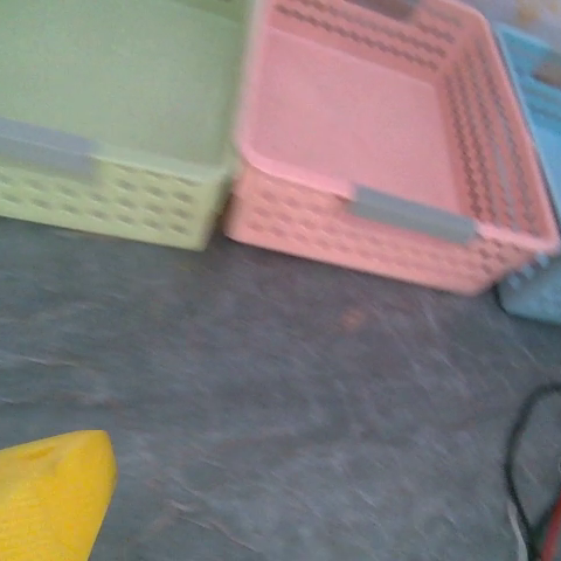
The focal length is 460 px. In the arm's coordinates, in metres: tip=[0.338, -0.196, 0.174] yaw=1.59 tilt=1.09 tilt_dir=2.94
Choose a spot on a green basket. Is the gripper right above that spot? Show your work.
Green basket: pixel (99, 102)
Where the gripper would land: (208, 531)
Gap right in the image: about -0.118 m
Gap up in the image: about 0.264 m
Image right, in the arm's axes = (cos(yaw), sin(yaw)) = (cos(1.59), sin(1.59)) = (-0.019, 1.000)
Image up, in the arm's axes = (-sin(yaw), cos(yaw)) = (-1.000, -0.019)
Move = gap right * image right + gap up * image up = -0.118 * (-0.019, 1.000) + 0.264 * (-1.000, -0.019) = (-0.262, -0.123) m
New position = tip + move = (0.338, -0.196) + (-0.262, -0.123) = (0.076, -0.319) m
Distance to move = sqrt((-0.262)^2 + (-0.123)^2) = 0.289 m
Lined up (within 0.02 m)? 0.289 >= 0.02, so no
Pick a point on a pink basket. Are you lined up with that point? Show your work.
Pink basket: pixel (386, 146)
Where the gripper would land: (208, 531)
Gap right in the image: about 0.108 m
Gap up in the image: about 0.307 m
Image right, in the arm's axes = (cos(yaw), sin(yaw)) = (cos(1.59), sin(1.59)) = (-0.019, 1.000)
Image up, in the arm's axes = (-sin(yaw), cos(yaw)) = (-1.000, -0.019)
Move = gap right * image right + gap up * image up = 0.108 * (-0.019, 1.000) + 0.307 * (-1.000, -0.019) = (-0.309, 0.102) m
New position = tip + move = (0.338, -0.196) + (-0.309, 0.102) = (0.029, -0.094) m
Distance to move = sqrt((-0.309)^2 + 0.102^2) = 0.325 m
Lined up (within 0.02 m)? 0.325 >= 0.02, so no
